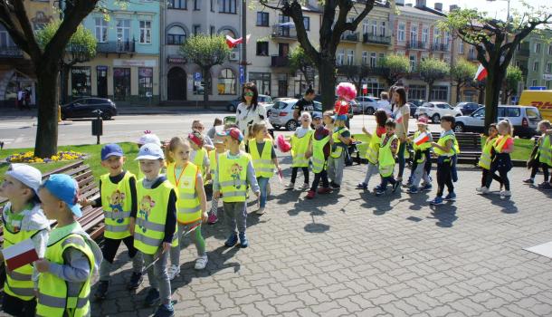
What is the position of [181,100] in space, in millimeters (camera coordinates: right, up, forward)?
(-8930, 5426, 43750)

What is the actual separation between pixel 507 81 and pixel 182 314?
56.1 meters

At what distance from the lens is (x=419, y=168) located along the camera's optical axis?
9.34 m

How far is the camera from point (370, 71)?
169 ft

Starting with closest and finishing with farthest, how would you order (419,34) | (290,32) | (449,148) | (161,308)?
(161,308), (449,148), (290,32), (419,34)

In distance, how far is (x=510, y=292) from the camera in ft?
16.0

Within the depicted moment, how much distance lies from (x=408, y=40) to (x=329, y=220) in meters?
53.8

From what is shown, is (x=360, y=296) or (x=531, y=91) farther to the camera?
(x=531, y=91)

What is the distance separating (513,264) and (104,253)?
4745mm

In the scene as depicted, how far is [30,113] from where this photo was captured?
1267 inches

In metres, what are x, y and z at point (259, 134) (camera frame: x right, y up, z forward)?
(-0.27, 0.39, 7.50)

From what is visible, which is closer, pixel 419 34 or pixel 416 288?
pixel 416 288

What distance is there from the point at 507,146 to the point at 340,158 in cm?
319

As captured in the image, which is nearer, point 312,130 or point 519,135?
point 312,130

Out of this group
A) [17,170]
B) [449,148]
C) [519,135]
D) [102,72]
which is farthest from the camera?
[102,72]

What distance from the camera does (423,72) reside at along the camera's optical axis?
5441cm

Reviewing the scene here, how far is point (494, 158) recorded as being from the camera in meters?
9.12

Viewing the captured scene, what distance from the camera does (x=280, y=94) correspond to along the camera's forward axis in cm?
4891

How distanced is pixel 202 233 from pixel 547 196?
715 cm

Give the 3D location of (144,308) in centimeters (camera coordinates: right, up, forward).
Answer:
(-123, -140, 434)

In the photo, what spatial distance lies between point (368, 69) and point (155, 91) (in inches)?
909

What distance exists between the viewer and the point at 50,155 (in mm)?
11914

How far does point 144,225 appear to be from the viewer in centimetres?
418
